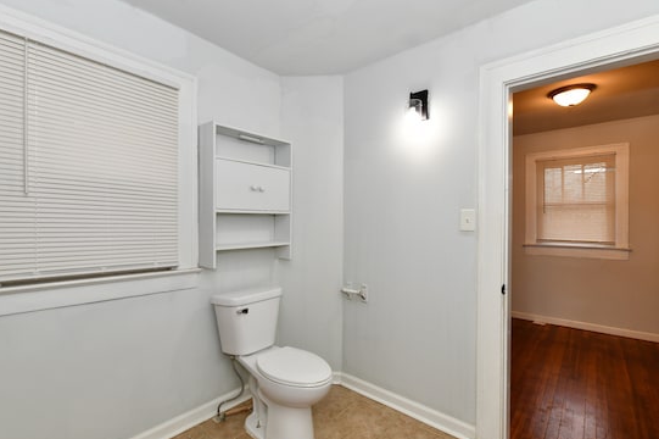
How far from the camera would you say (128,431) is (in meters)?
1.71

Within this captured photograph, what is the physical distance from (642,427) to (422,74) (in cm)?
246

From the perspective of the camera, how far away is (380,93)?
7.51 feet

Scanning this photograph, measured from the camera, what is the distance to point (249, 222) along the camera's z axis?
7.63ft

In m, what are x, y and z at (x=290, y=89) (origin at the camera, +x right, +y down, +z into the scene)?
(-0.29, -0.95, 2.53)

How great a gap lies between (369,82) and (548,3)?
1.04m

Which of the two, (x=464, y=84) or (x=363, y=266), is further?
(x=363, y=266)

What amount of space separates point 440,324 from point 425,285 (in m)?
0.24

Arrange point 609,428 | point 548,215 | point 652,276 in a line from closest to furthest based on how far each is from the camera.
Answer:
point 609,428
point 652,276
point 548,215

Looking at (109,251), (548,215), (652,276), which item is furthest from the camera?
(548,215)

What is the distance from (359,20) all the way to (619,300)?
3919 millimetres

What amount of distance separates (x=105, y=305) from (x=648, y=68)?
371cm

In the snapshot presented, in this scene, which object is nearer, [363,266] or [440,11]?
[440,11]

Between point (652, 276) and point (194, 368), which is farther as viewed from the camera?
point (652, 276)

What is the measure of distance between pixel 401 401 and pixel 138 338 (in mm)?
1606

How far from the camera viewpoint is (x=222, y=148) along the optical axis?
2.17 metres

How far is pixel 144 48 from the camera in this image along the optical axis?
5.96 feet

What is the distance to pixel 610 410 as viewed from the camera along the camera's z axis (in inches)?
85.3

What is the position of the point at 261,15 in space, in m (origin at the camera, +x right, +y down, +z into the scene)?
(-0.36, -1.08, 1.83)

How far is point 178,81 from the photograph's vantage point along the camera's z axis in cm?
193

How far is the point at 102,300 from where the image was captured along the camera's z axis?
5.35ft

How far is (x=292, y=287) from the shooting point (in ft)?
8.19

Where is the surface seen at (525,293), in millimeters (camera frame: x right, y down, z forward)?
(2436, 924, 4211)
